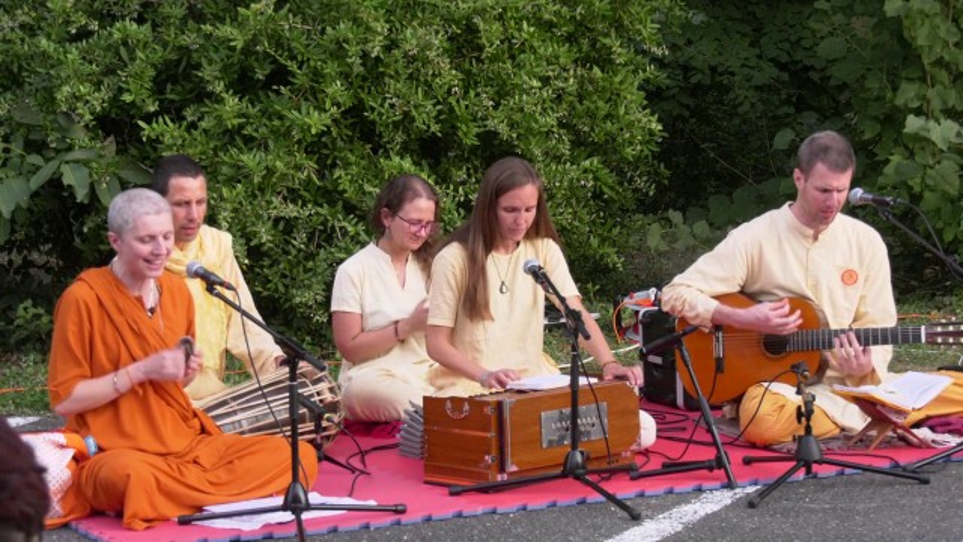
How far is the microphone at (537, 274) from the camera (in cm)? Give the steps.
Opposite edges: (525, 261), (556, 292)
Physical span across the line of sight ≈ 17.5 cm
Apparent span = sqrt((556 - 525)^2 + (292 - 261)^2) = 44 px
Focal length ≈ 1640 px
Distance = focal length * physical span / apparent span = 1640 * 17.5 / 44 = 652.3 cm
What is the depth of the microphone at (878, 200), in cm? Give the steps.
Opposite edges: (847, 200), (904, 202)
Physical span across the line of sight ≈ 23.7 cm
Apparent span = sqrt((904 - 847)^2 + (202 - 200)^2) = 57 px
Distance = focal length * physical span / apparent span = 1640 * 23.7 / 57 = 681.9 cm
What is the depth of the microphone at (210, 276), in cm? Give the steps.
Opposite edges: (185, 267), (235, 286)
Physical span across the line of sight ≈ 19.1 cm
Apparent span = sqrt((235 - 185)^2 + (286 - 267)^2) = 53 px
Distance = focal length * physical span / apparent span = 1640 * 19.1 / 53 = 591.0 cm
